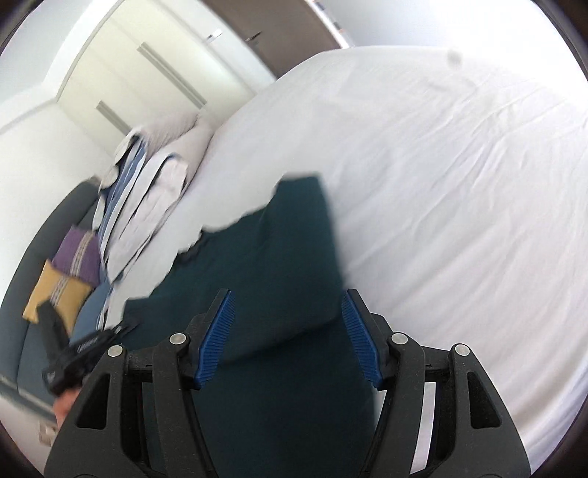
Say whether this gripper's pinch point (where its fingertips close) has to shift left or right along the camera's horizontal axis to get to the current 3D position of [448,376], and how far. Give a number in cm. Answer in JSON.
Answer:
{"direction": "right", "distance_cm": 5.7}

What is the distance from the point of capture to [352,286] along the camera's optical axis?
0.201 meters

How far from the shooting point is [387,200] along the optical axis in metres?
0.221

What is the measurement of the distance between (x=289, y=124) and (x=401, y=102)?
281mm

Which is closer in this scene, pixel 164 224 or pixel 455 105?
pixel 455 105

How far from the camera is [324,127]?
0.380 metres

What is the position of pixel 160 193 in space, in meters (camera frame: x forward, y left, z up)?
(0.738, 0.468, 0.179)

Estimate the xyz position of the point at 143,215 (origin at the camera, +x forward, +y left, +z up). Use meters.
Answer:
(0.766, 0.560, 0.102)

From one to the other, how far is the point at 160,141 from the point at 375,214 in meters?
0.927

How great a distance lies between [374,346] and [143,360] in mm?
87

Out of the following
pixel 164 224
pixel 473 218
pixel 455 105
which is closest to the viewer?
pixel 473 218

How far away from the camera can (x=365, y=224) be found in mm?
225

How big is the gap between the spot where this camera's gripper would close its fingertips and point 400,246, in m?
0.122

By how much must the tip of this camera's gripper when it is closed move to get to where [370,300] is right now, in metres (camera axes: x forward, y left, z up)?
(0.053, -0.071, -0.014)

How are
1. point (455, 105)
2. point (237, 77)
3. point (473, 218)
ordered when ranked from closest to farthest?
1. point (473, 218)
2. point (455, 105)
3. point (237, 77)

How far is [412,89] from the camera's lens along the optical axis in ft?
0.917

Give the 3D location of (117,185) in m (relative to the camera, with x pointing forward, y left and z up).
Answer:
(0.779, 0.746, 0.246)

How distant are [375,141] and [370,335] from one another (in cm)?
27.7

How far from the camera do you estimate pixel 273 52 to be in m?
1.868

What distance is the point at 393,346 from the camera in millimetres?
71

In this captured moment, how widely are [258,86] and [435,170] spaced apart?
240.2 centimetres

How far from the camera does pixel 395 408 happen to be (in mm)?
46

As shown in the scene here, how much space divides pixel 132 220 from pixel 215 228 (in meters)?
0.618

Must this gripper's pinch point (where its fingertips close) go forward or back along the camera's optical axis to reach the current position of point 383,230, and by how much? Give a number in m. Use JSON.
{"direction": "forward", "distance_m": 0.078}

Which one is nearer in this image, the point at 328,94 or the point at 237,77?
the point at 328,94

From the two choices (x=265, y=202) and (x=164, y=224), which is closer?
(x=265, y=202)

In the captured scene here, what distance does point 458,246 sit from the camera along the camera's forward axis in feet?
0.497
